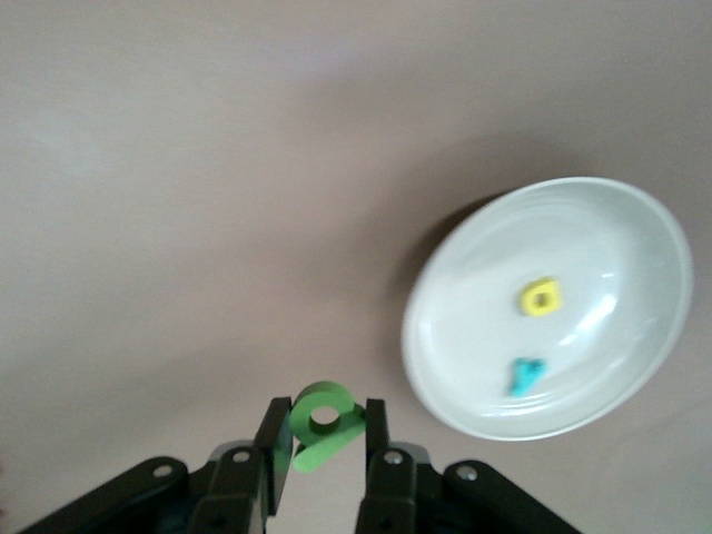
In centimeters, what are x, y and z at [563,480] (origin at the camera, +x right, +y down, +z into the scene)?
(18.6, 19.2, 38.8)

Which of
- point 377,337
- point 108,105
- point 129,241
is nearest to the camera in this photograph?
point 108,105

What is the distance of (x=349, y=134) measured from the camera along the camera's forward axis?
254 millimetres

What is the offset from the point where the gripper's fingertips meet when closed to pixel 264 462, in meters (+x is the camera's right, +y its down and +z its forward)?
(-0.016, -0.006, -0.044)

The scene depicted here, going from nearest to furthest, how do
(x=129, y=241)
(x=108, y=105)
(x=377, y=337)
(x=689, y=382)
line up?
(x=108, y=105), (x=129, y=241), (x=377, y=337), (x=689, y=382)

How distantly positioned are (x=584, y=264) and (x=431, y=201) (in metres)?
0.120

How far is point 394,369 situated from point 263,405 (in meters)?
0.101

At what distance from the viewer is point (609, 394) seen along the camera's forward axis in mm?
329

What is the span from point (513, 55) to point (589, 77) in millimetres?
51

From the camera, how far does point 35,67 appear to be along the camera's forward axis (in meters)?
0.224

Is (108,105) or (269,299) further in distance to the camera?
(269,299)

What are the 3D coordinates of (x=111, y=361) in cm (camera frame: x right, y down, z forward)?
(-16.9, 6.3, 29.2)

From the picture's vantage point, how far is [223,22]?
226mm

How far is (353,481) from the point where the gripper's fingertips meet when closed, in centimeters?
22.9

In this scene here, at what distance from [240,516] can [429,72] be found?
0.236m

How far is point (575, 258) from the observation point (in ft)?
0.970

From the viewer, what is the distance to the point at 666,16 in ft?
0.816

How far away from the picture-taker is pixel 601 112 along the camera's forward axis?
0.265 meters

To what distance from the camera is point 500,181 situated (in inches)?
10.80

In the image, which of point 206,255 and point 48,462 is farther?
point 48,462

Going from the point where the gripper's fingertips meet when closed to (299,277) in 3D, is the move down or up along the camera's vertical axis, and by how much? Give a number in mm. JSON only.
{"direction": "up", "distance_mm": 54}

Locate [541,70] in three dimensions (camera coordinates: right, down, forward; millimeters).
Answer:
(108, -117, 252)

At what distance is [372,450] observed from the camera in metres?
0.124

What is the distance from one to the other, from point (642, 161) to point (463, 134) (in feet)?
0.411

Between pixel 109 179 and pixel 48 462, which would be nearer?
pixel 109 179

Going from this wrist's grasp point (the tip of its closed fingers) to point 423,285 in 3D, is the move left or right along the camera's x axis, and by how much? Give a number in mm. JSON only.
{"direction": "right", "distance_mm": 51}
